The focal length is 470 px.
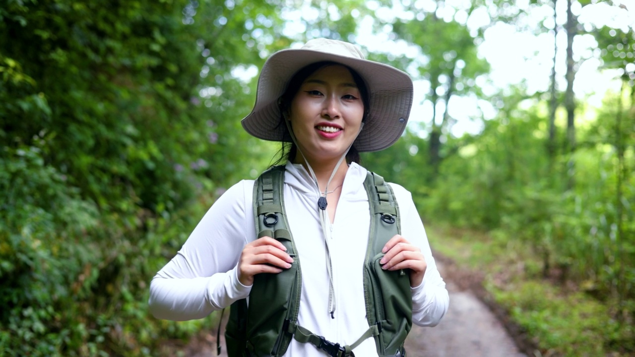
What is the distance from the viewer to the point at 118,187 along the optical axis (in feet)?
16.1

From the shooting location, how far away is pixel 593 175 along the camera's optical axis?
23.6 feet

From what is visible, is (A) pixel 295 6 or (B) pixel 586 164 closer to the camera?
(B) pixel 586 164

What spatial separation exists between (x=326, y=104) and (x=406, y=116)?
466 millimetres

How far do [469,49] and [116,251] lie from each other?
44.8 ft

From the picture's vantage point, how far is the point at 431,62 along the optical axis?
15211 mm

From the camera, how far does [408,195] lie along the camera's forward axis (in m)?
1.77

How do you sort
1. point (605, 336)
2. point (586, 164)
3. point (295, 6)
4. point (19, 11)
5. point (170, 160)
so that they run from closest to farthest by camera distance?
1. point (19, 11)
2. point (605, 336)
3. point (170, 160)
4. point (586, 164)
5. point (295, 6)

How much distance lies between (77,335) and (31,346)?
346mm

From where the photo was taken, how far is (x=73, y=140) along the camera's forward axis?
429 cm

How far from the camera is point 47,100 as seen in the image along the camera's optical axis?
13.5ft

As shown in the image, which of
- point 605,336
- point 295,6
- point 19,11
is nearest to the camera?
point 19,11

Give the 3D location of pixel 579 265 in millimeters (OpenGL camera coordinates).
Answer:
(3463, -1152, -6238)

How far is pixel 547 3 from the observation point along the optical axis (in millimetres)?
9273

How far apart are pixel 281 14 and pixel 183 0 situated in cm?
391

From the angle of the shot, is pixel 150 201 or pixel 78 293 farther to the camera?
pixel 150 201

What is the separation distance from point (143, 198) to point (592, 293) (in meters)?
5.58

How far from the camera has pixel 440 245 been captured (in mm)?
11648

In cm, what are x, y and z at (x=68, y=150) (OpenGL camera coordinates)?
(-226, 25, -428)

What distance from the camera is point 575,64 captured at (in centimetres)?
869

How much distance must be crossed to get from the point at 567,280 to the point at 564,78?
4822mm

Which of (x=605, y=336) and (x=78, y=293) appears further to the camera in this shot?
(x=605, y=336)

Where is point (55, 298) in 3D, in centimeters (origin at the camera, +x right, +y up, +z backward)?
(-194, -89, -348)
